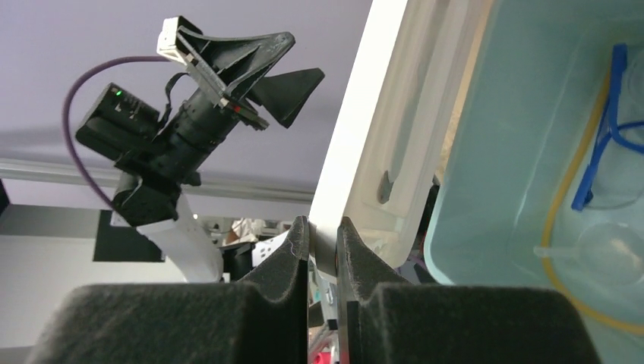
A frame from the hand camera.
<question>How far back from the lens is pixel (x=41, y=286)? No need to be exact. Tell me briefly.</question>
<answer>The depth is 2452 millimeters.</answer>
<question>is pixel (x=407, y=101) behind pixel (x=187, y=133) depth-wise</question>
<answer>No.</answer>
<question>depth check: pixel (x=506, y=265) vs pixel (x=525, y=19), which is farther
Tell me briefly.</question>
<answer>Pixel (x=506, y=265) is the more distant one.</answer>
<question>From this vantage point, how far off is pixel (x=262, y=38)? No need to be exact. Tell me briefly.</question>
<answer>316 millimeters.</answer>
